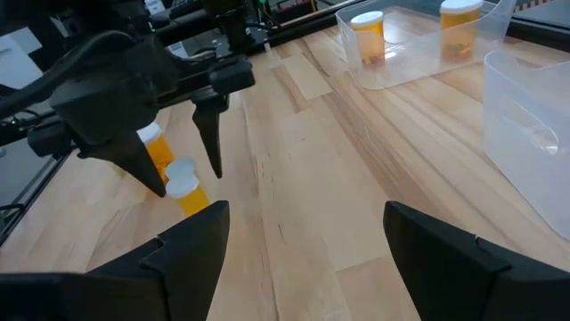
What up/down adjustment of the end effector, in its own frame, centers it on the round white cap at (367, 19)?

up 9.9 cm

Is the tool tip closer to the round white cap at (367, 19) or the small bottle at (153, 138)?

small bottle

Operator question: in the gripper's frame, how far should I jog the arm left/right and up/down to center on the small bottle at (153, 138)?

left 15.8 cm and down 3.4 cm

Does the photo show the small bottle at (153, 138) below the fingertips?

no

